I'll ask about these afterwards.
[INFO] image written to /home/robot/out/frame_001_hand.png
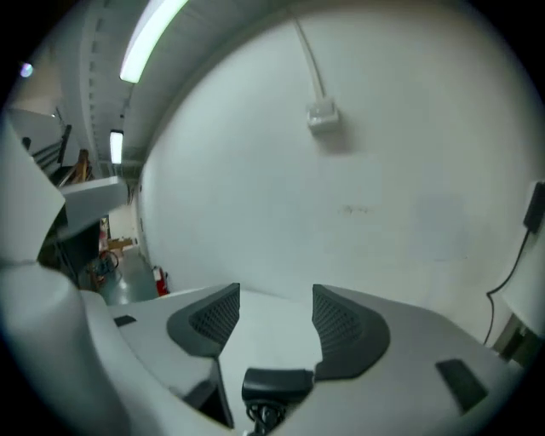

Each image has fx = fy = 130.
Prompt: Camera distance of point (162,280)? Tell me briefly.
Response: Around 123.6 centimeters.

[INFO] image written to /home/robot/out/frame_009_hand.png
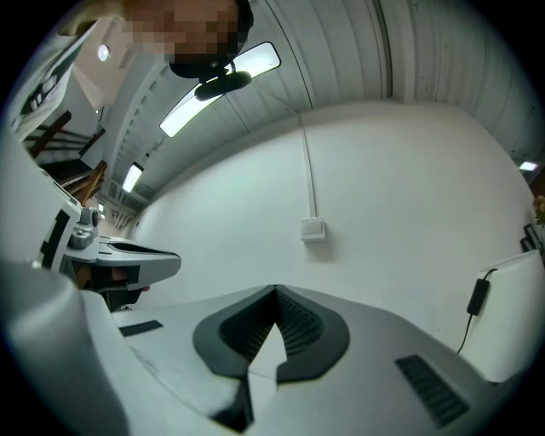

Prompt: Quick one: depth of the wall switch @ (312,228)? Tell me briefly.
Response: That's 42.3 centimeters.

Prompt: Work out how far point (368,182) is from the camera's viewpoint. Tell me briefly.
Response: 42.8 centimeters from the camera.

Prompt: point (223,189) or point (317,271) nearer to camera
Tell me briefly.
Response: Point (317,271) is closer.

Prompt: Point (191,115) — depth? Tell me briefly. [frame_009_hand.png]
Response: Somewhere near 78.0 centimeters.

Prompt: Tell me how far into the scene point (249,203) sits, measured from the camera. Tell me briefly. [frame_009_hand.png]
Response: 68.3 centimeters, roughly.

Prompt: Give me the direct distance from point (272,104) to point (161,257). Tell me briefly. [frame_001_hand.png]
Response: It comes to 182.3 centimeters.

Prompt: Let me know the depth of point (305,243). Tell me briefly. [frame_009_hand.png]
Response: 45.2 centimeters.

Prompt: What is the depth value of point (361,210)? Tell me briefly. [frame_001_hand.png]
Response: About 27.7 centimeters from the camera.

